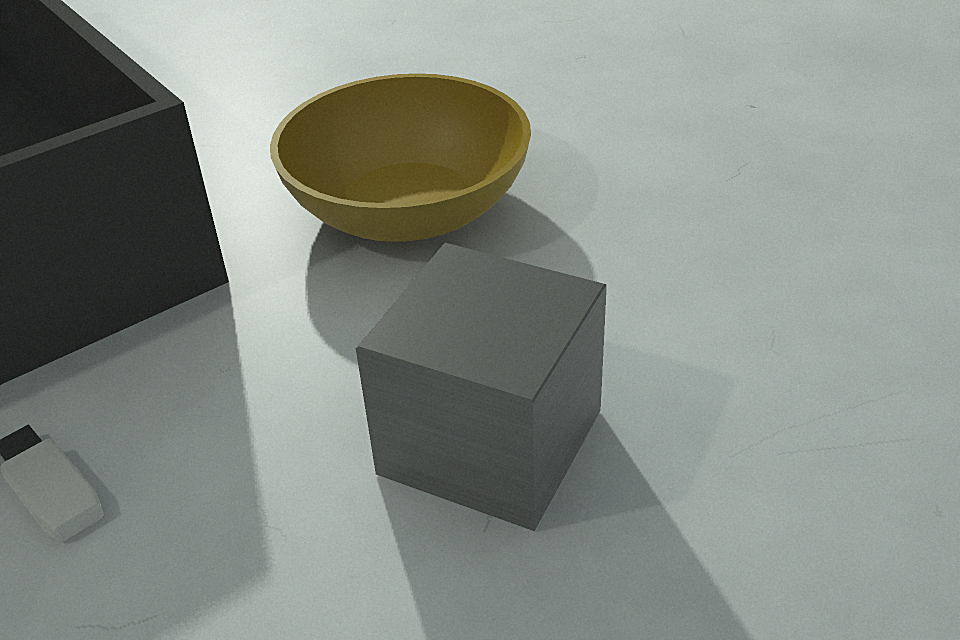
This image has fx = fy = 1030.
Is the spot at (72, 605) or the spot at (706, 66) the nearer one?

spot at (72, 605)

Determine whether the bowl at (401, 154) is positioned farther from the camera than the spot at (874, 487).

Yes

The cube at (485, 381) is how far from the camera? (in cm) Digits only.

26.5

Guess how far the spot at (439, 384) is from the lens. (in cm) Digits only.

27.1

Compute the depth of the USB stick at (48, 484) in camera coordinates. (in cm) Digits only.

30.3

